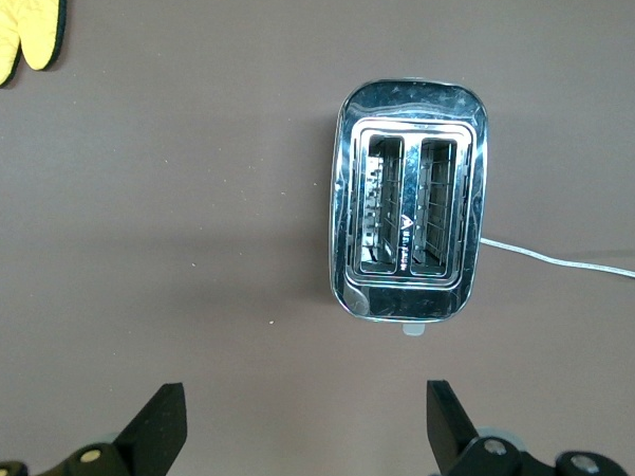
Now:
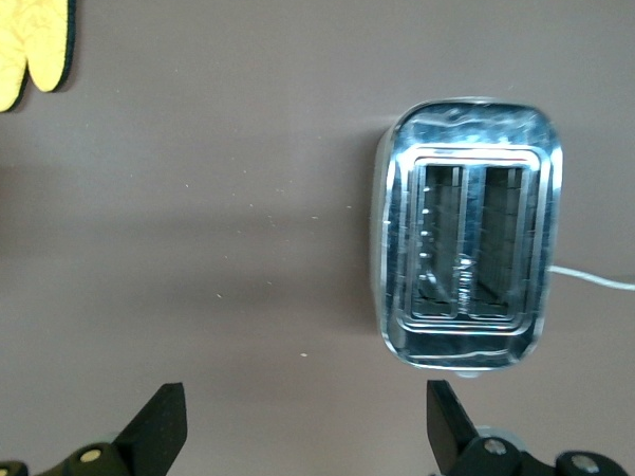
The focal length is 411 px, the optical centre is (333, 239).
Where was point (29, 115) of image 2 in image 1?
[20, 92]
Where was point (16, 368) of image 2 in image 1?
[0, 331]
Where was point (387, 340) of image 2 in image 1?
[338, 296]
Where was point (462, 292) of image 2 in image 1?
[402, 250]
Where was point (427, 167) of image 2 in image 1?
[374, 140]
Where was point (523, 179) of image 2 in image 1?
[458, 151]
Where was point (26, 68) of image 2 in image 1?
[19, 47]
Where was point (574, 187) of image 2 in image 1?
[518, 170]
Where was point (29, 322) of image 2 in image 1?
[13, 286]
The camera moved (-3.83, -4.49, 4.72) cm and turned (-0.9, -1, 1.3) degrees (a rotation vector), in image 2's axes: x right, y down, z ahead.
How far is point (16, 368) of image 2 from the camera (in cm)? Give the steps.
In image 1: (0, 331)
Lens distortion: small
Without the rotation = (0, 331) rotated by (0.9, 1, -1.3) degrees = (15, 330)
Shift in y = 330 − 368 = -38 px
Pixels from centre = 330 − 239 = 91 px
Depth = (focal length × move down − pixels from centre × move ahead) / shift = (411 × (-4.49) − 91 × 4.72) / (-38) = (-1845.39 − 429.52) / (-38) = -2274.91 / (-38) = 59.9 cm
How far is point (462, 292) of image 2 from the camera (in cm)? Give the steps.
In image 1: (402, 250)
Lens distortion: small
Without the rotation = (402, 250) rotated by (0.9, 1, -1.3) degrees = (410, 242)
Shift in x = 410 − 462 = -52 px
Pixels from centre = 410 − 333 = 77 px
Depth = (focal length × move right − pixels from centre × move ahead) / shift = (411 × (-3.83) − 77 × 4.72) / (-52) = (-1574.13 − 363.44) / (-52) = -1937.57 / (-52) = 37.3 cm
